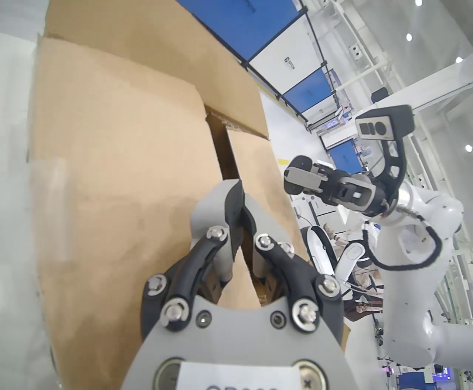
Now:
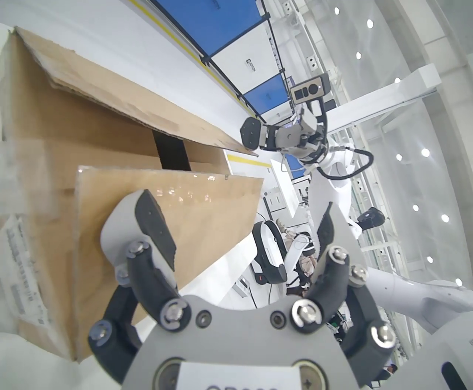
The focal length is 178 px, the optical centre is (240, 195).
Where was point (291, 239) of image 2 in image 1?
[342, 247]
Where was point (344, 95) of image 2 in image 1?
[396, 81]
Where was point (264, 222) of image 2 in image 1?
[310, 228]
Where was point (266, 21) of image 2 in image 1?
[303, 15]
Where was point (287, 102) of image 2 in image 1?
[331, 96]
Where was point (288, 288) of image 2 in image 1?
hidden
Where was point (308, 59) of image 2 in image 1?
[351, 48]
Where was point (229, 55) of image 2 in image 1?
[267, 57]
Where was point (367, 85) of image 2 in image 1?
[423, 68]
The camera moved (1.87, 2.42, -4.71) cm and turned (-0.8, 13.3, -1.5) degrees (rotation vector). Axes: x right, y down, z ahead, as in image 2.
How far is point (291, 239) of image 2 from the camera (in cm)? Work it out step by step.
In image 1: (342, 247)
Lens distortion: small
Corrected for the turn = (342, 247) rotated by (0.8, -13.3, 1.5) degrees = (291, 241)
Disparity in y = 241 − 239 = 2 px, too small to triangulate
Depth ≈ 242.4 cm
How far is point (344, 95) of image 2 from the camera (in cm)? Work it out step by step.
In image 1: (396, 81)
Lens distortion: too large to triangulate
Depth ≈ 551.8 cm
